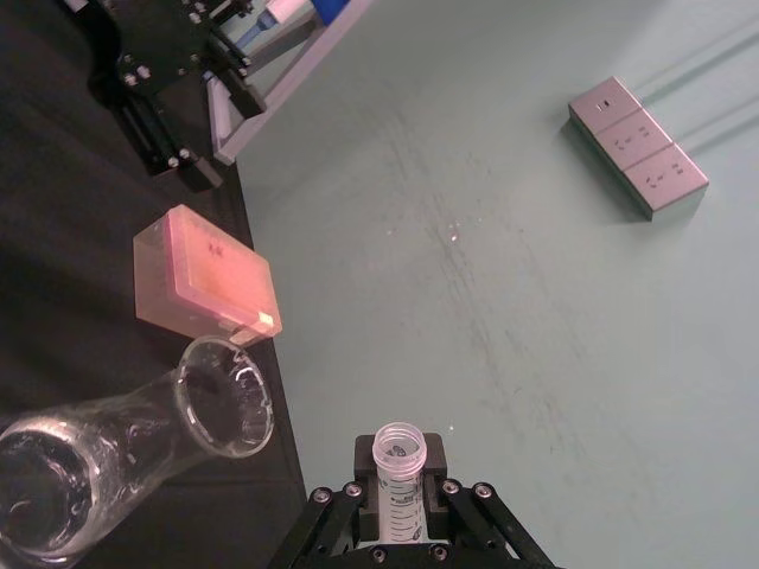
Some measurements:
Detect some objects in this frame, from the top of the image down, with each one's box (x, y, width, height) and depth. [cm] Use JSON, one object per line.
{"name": "power outlet strip", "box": [569, 77, 140, 142], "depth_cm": 70.7}
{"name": "pink plastic box", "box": [134, 205, 148, 140], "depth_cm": 34.6}
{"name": "clear glass flask", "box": [0, 337, 274, 232], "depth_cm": 16.9}

